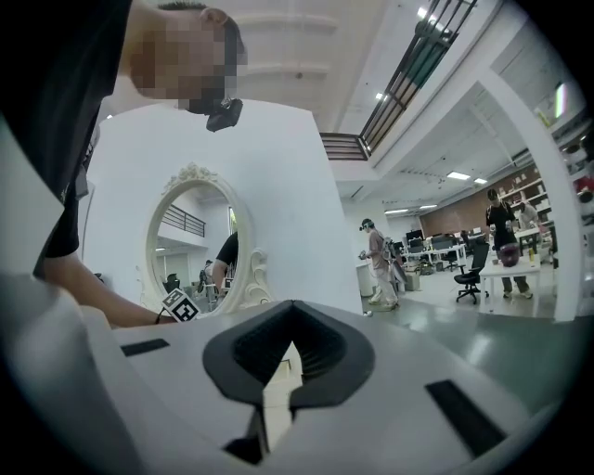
Camera distance of the spot at (348, 216)? No need to be exact. Use a full sentence.
Answer: The camera is separated from the spot at (348, 216) by 356 centimetres.
distance camera the spot at (414, 195)
No need to be exact. Answer in a sentence.
Answer: The distance between the camera and the spot at (414, 195) comes out to 373 centimetres.
So which is further, the spot at (376, 149) or the spot at (255, 224)? Use a full sentence.
Answer: Out of the spot at (376, 149) and the spot at (255, 224), the one further from the camera is the spot at (376, 149).
Identify the one closer to the camera: the spot at (278, 256) or the spot at (397, 234). Use a full sentence.
Answer: Between the spot at (278, 256) and the spot at (397, 234), the lens is nearest to the spot at (278, 256).
I need the actual distance from the spot at (348, 216) to the spot at (414, 195), not the on-screen one. No need to be exact. Use a full sentence.
Answer: The 3D distance between the spot at (348, 216) and the spot at (414, 195) comes to 266 centimetres.
Distance of the spot at (266, 269) from camera < 40 centimetres? (Y/N)
Answer: N
